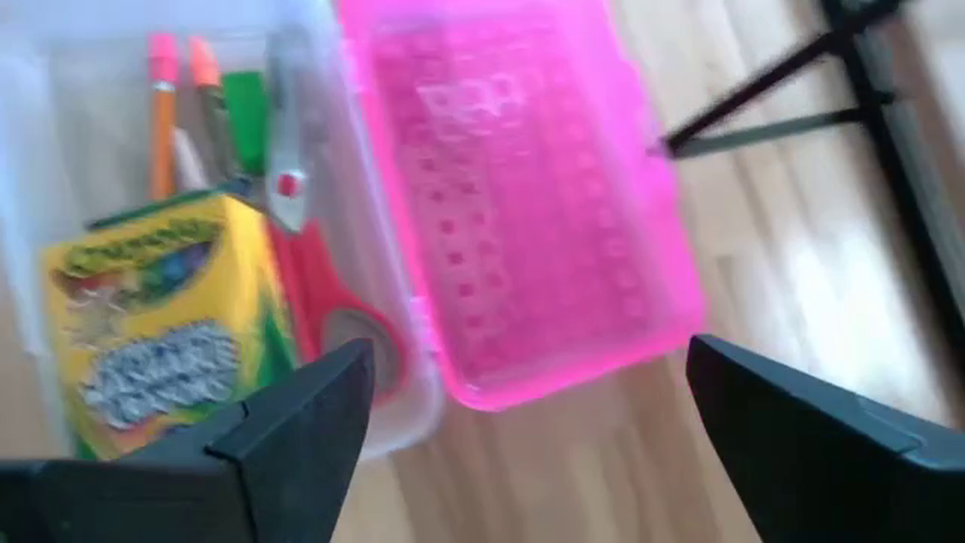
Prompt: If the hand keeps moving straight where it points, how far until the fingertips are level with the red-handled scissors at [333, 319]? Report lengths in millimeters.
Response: 110 millimeters

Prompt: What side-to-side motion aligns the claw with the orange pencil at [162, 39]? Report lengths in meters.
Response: left by 0.166 meters

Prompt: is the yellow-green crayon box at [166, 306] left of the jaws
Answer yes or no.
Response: yes

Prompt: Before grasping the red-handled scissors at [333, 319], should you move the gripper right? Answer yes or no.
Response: no

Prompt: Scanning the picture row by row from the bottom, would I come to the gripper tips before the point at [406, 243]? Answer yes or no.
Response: yes

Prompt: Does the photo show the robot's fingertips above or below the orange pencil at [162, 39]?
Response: below

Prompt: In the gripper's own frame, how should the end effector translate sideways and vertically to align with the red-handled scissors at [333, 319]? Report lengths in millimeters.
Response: left by 84 millimeters, down by 45 millimeters

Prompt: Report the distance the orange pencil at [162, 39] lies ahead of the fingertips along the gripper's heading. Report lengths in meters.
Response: 0.158 meters

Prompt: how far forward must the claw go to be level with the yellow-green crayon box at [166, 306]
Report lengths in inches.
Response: 2.3 inches

